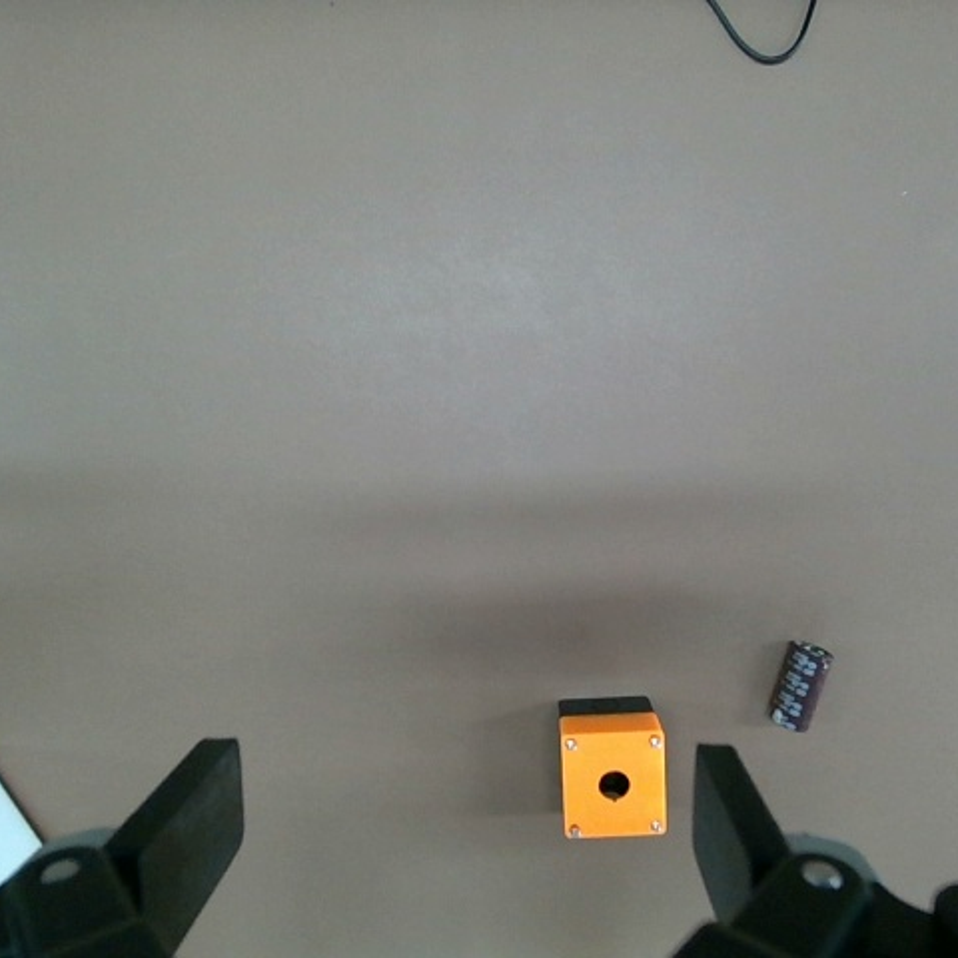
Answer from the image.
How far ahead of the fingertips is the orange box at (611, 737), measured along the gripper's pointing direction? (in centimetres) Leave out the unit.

36.1

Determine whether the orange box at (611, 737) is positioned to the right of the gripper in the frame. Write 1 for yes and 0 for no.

1

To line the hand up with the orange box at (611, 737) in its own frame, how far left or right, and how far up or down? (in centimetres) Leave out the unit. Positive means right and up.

(7.4, -16.3)

